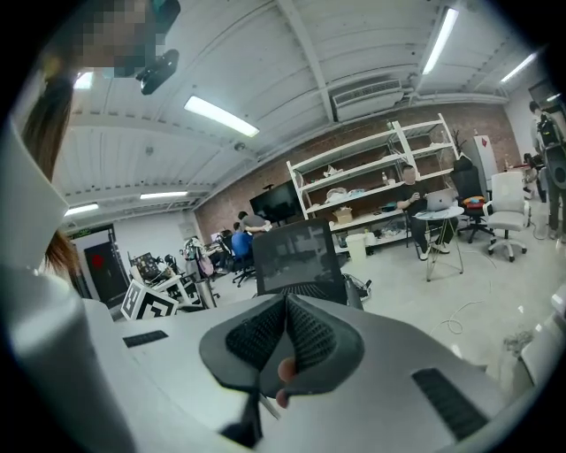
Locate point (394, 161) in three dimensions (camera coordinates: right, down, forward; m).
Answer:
(2.168, -1.366, 2.064)

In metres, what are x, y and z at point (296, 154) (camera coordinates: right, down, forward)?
(0.251, -1.852, 3.025)

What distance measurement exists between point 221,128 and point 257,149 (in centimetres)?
128.9

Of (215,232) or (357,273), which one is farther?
(215,232)

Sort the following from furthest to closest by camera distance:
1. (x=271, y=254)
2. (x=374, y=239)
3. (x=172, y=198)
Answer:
(x=172, y=198)
(x=374, y=239)
(x=271, y=254)

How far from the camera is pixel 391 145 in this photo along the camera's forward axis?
6.873 ft

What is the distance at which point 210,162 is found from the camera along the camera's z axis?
9.475ft

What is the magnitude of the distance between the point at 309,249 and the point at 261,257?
0.986ft

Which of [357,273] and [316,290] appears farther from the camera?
[357,273]

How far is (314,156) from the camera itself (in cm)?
286.3

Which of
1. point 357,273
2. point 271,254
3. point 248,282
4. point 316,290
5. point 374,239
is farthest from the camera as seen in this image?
point 248,282

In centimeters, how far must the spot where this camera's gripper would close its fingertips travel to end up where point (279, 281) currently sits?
68.8

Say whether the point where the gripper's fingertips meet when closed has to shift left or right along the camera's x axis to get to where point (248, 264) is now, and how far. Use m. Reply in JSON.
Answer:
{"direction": "left", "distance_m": 0.799}

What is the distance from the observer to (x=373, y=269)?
1.671m

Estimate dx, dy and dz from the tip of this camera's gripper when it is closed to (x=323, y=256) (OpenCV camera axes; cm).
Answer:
(19.7, 8.4, 56.5)

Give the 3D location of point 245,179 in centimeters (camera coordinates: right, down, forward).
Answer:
(-122.7, -150.9, 375.5)

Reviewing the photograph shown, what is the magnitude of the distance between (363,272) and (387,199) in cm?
171.6

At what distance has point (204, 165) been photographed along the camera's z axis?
2910 millimetres

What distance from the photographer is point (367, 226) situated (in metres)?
2.614

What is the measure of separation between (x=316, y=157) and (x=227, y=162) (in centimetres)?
249.8

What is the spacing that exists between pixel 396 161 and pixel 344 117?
56.04 inches

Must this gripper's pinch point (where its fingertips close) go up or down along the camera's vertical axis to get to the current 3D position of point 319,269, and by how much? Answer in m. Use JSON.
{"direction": "down", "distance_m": 0.155}

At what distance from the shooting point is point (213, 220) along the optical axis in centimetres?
463.3

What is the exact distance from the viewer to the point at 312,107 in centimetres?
209.5

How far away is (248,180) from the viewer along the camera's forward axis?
3.711 m

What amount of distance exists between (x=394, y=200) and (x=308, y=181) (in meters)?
1.944

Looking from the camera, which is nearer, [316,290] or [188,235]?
[316,290]
